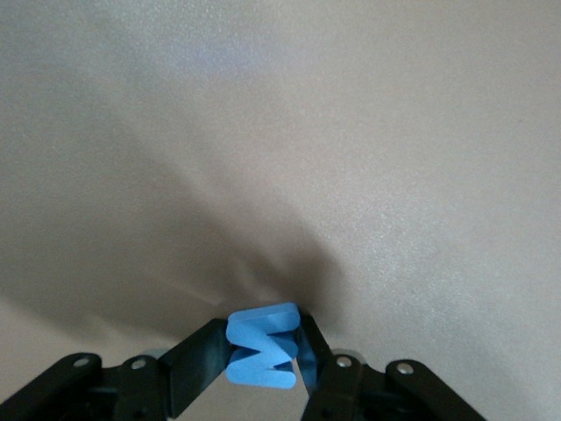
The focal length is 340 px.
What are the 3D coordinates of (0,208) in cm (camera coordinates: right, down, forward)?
(-11.0, -0.2, 13.1)

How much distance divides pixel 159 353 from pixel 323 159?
110 mm

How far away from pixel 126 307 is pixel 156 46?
104 mm

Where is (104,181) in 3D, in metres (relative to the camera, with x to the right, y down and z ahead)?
(-0.069, -0.013, 0.131)

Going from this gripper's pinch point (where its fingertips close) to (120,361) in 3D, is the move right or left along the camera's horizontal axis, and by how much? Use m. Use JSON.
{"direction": "left", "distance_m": 0.062}

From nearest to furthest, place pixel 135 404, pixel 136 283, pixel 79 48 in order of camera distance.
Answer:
pixel 135 404 < pixel 79 48 < pixel 136 283

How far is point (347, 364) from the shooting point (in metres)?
0.115

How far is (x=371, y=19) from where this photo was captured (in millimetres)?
124

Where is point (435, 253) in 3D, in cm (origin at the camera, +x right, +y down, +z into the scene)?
(6.6, 1.7, 14.7)

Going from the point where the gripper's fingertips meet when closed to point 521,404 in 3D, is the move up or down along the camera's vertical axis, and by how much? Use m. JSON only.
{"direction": "down", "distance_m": 0.034}

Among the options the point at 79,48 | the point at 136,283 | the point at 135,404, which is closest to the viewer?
the point at 135,404

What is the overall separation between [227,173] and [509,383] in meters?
0.170

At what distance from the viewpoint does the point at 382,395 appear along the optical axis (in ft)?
0.331

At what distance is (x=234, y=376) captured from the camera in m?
0.141

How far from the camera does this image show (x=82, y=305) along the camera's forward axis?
142 mm

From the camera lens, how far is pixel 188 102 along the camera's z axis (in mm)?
127

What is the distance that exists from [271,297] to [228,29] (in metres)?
0.107

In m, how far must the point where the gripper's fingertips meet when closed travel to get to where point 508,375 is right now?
0.122

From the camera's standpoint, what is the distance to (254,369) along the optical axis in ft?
0.462

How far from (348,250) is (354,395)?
6.1cm

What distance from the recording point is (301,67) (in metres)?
0.126

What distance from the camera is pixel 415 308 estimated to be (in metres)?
0.153

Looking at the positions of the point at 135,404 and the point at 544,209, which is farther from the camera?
the point at 544,209

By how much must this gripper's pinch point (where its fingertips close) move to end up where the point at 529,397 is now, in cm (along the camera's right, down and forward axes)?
(13.4, 3.0, 0.5)

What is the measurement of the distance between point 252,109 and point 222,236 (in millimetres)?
52

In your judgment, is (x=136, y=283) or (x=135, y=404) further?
(x=136, y=283)

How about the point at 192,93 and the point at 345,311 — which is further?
the point at 345,311
